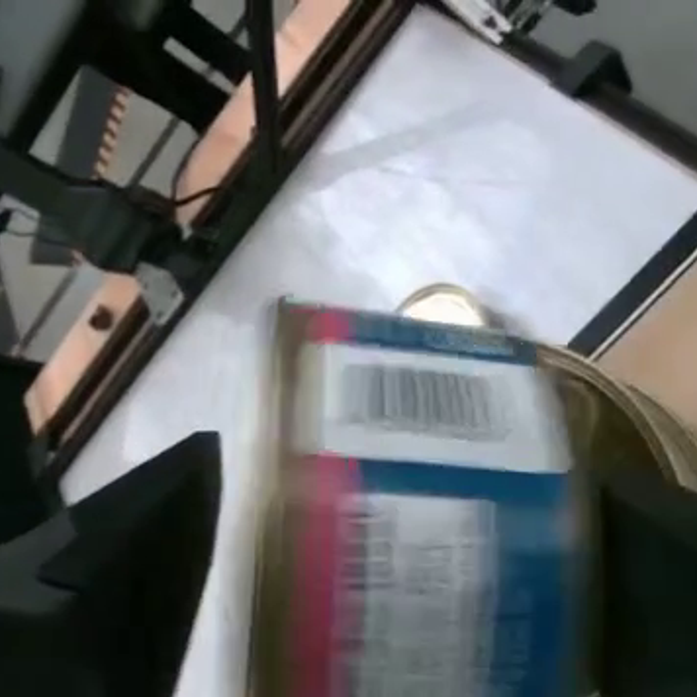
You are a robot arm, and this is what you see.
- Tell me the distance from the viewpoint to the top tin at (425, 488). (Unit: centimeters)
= 8.1
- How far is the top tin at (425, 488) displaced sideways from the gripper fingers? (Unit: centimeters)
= right 0.3
